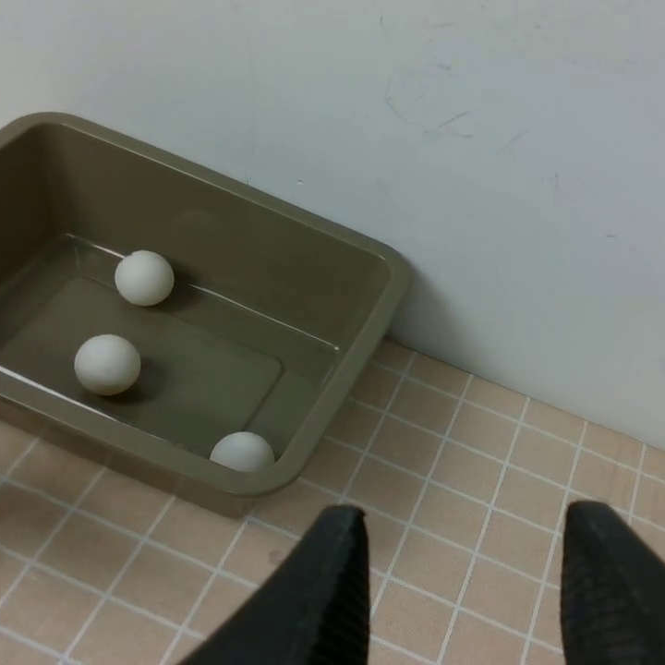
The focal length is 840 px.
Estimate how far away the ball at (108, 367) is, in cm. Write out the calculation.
True size ≈ 3.9 cm
Edge pixels: (90, 339), (124, 390)
Size in the image = √((124 − 90)² + (390 − 339)²) = 61 px
Distance from the camera = focal length × true size / size in the image = 840 × 3.9 / 61 = 53.7 cm
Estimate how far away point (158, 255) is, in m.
0.62
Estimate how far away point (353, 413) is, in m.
0.61
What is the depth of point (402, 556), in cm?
54.5
